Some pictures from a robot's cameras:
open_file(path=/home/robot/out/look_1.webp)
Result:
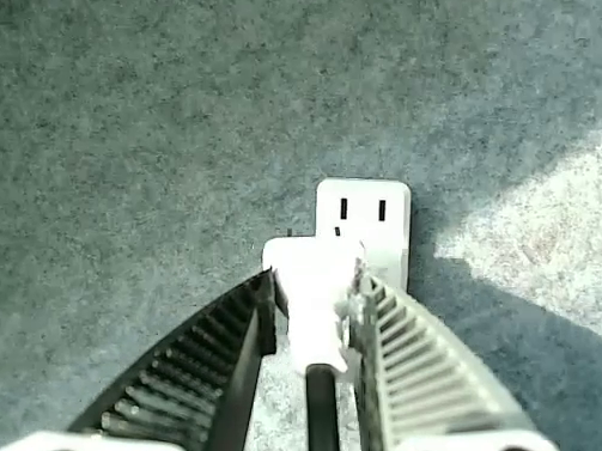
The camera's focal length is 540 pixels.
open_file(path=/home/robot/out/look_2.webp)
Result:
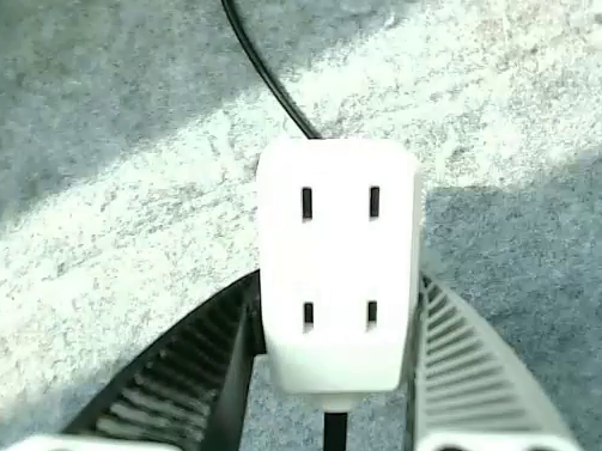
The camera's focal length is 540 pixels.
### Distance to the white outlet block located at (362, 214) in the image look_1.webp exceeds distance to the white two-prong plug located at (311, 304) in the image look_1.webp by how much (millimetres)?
43

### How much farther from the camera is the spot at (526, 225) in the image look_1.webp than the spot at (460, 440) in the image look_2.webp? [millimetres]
108

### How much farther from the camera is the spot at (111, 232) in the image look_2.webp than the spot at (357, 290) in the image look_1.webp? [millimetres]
80

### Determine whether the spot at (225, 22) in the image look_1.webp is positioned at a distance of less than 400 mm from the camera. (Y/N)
Y

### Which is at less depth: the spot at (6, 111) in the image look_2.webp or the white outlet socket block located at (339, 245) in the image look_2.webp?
white outlet socket block located at (339, 245) in the image look_2.webp

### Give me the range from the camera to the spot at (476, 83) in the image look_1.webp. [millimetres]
183

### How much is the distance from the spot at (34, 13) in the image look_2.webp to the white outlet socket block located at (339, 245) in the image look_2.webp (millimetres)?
157

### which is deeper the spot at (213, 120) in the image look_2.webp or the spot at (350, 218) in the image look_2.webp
spot at (213, 120) in the image look_2.webp

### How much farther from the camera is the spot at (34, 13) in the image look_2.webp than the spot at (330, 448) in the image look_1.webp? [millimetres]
90

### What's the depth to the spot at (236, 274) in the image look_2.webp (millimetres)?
209

